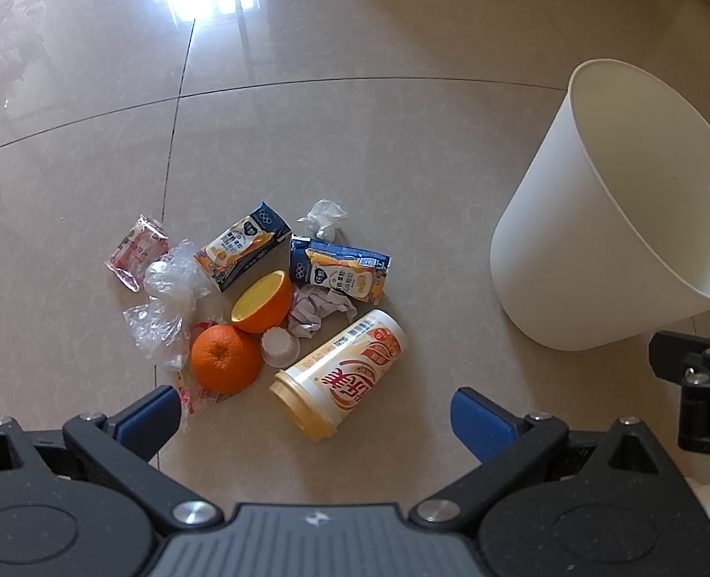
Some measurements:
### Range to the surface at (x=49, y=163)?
The camera is 20.8in from the surface at (x=49, y=163).

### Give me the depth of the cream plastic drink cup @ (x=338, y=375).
15.8in or so.

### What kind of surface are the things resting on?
They are resting on a shiny beige tiled floor.

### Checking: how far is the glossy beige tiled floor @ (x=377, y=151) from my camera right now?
It's roughly 22.1in from the lens.

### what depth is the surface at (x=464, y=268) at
20.2in from the camera.

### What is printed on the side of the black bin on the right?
The bin on the right is white, not black, and its visible side is plain.

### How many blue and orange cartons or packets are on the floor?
Two of them.

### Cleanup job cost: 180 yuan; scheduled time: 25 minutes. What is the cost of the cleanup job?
The cleanup job costs 180 yuan.

